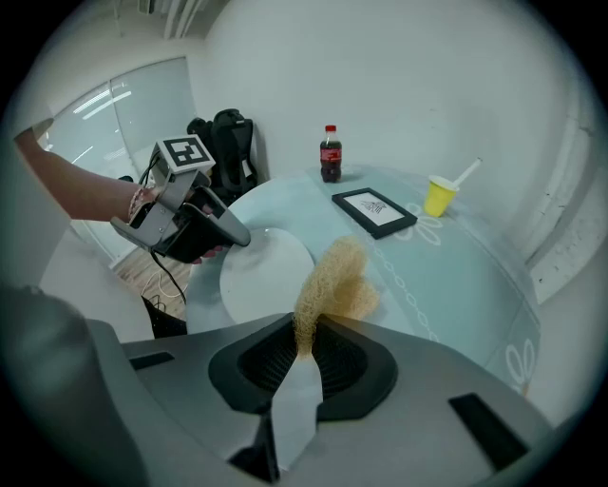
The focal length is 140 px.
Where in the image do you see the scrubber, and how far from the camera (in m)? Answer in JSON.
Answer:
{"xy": [334, 281], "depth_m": 0.107}

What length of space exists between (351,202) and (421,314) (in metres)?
0.244

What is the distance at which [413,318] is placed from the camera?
133 mm

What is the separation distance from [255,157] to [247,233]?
5.299 ft

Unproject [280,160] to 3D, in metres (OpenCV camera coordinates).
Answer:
(-0.228, -0.764, 1.204)

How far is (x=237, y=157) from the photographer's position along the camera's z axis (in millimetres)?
1156

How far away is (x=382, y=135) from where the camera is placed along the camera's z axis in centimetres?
56.5

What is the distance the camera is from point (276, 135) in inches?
41.22

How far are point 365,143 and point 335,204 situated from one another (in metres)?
0.607

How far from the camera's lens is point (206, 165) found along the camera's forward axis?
158mm

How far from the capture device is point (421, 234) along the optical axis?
22.6 cm

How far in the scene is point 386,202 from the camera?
0.292 m

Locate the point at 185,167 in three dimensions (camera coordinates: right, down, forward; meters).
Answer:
(-0.145, -0.092, 0.133)

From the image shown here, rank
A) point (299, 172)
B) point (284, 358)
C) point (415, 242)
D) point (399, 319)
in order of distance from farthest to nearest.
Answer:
point (299, 172)
point (415, 242)
point (399, 319)
point (284, 358)

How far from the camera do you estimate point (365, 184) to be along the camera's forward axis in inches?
15.54

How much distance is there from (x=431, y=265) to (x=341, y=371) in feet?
0.685

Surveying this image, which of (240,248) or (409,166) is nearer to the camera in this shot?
(240,248)

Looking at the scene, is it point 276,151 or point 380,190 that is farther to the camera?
point 276,151
